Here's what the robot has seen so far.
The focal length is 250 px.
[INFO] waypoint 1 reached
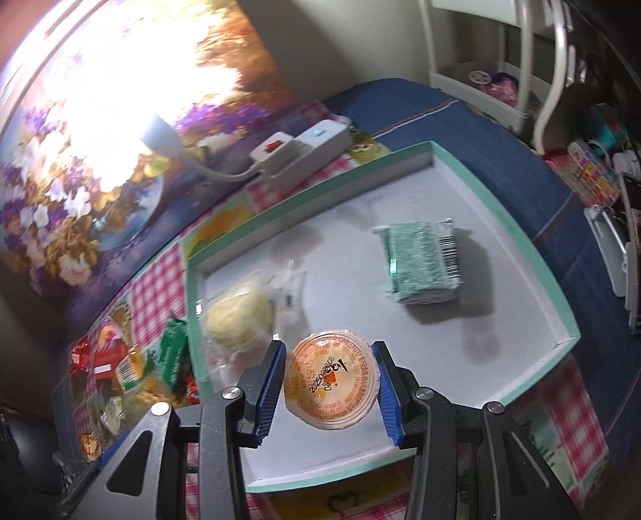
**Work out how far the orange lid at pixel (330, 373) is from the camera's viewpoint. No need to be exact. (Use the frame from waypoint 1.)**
10 cm

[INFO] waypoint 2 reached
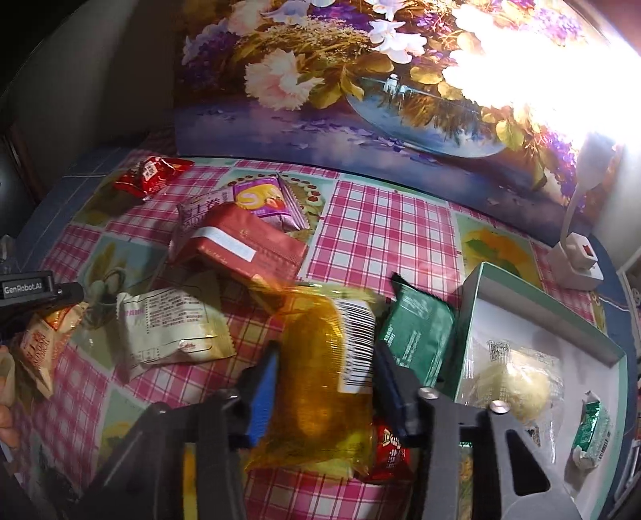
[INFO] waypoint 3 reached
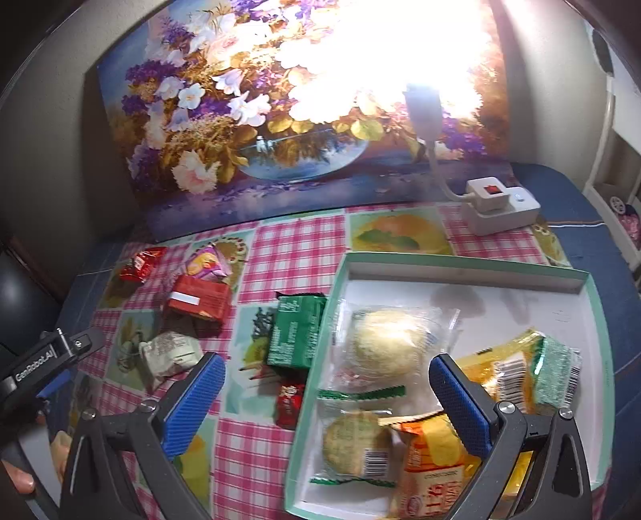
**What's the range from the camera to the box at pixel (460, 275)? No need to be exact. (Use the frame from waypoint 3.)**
22 cm

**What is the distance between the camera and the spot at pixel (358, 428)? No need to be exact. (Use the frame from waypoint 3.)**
15 cm

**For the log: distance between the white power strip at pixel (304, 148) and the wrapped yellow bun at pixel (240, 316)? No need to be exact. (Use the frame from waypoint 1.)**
20 cm

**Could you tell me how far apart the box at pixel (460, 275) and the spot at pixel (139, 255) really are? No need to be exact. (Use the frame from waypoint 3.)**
44 cm

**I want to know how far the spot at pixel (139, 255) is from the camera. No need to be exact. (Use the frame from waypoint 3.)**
31 cm

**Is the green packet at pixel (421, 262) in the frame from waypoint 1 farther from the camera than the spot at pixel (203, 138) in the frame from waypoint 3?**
no

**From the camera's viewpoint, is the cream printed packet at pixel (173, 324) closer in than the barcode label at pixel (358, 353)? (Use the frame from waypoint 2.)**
no

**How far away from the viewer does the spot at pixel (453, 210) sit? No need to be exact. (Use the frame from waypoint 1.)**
20 cm

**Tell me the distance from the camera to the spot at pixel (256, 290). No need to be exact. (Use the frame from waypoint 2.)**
15 cm

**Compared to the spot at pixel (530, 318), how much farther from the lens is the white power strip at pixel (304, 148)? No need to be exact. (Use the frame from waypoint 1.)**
11 cm

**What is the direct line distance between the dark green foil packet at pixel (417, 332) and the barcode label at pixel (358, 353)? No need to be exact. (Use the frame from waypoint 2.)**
5 cm

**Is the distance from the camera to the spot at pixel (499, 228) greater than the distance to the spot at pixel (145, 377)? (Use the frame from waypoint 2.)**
yes

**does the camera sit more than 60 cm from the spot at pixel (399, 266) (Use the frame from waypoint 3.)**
no

